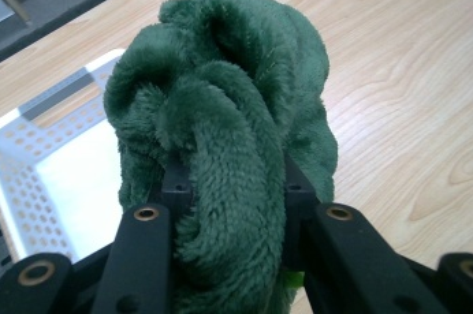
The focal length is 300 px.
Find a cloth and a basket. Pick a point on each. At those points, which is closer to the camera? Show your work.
Cloth: at (227, 144), depth ≈ 7.3 cm
Basket: at (18, 171), depth ≈ 30.8 cm
Compare the depths: 7.3 < 30.8
Closer: cloth
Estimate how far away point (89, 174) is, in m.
0.34
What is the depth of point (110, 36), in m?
0.42
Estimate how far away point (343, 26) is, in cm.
37.1
